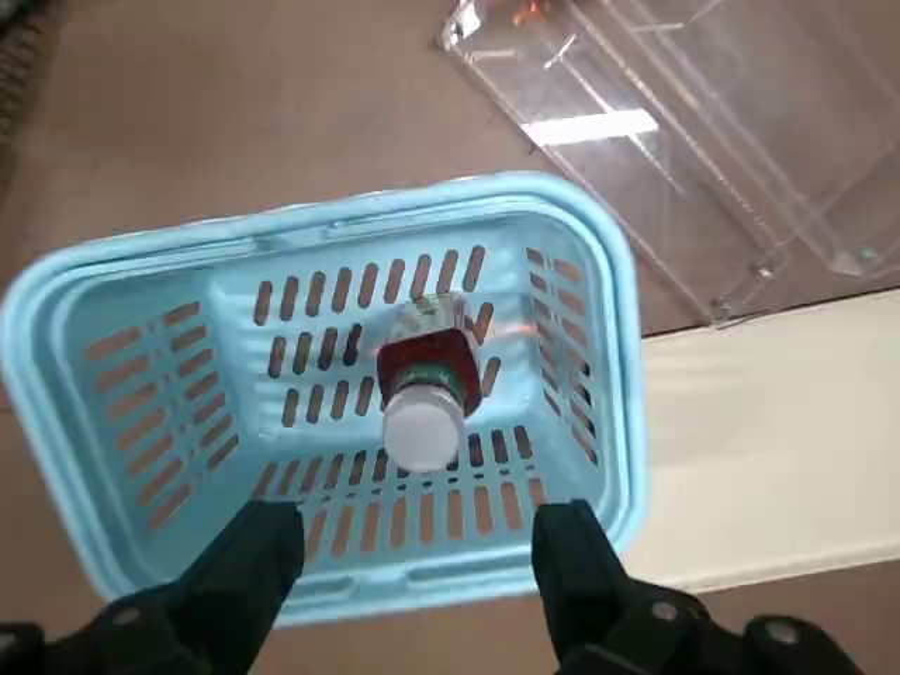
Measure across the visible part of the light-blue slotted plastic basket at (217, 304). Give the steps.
Physical size ≈ 32.0 cm
Edge pixels: (37, 459), (640, 362)
Size in the image = √((640 - 37)² + (459 - 362)²) = 611 px
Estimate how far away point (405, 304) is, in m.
0.45
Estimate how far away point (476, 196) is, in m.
0.26
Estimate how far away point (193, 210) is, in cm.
42.7
